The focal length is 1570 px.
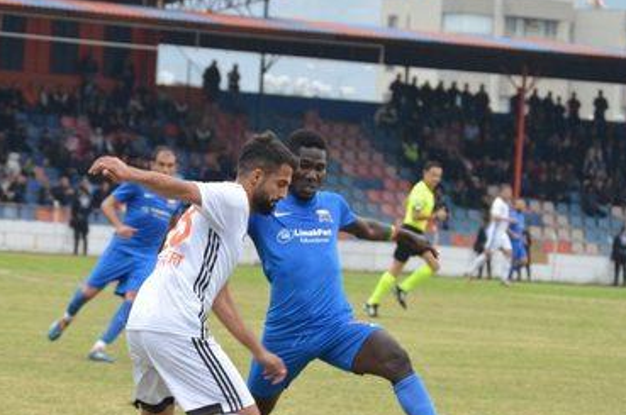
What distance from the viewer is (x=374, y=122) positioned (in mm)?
52633

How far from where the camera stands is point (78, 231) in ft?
132

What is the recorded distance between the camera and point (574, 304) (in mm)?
31515

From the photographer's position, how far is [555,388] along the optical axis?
1597cm

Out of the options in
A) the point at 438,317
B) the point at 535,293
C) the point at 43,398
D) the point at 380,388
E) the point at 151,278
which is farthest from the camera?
the point at 535,293

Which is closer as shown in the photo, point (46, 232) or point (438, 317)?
point (438, 317)

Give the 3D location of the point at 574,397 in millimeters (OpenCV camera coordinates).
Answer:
(2540, 1848, 15322)

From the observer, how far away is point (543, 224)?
159 feet

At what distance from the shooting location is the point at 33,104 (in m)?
47.3

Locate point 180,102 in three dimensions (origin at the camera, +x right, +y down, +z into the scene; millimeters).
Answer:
(-4175, -3317, 49617)

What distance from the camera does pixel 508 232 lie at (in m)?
39.4

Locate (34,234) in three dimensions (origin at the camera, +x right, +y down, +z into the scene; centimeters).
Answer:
(-722, 70, 4061)

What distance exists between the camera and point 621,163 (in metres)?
53.0

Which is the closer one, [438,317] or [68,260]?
[438,317]

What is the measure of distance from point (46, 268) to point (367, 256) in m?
12.6

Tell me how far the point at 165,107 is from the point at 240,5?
500 cm

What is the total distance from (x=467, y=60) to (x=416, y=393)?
40642 mm

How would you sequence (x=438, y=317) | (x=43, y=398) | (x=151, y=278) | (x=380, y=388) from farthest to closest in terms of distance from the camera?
(x=438, y=317)
(x=380, y=388)
(x=43, y=398)
(x=151, y=278)

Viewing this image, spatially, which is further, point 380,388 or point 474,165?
point 474,165

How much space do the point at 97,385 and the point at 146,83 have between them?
3734cm

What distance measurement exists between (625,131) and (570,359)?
36.6 metres

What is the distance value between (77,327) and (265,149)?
492 inches

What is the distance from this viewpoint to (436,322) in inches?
948
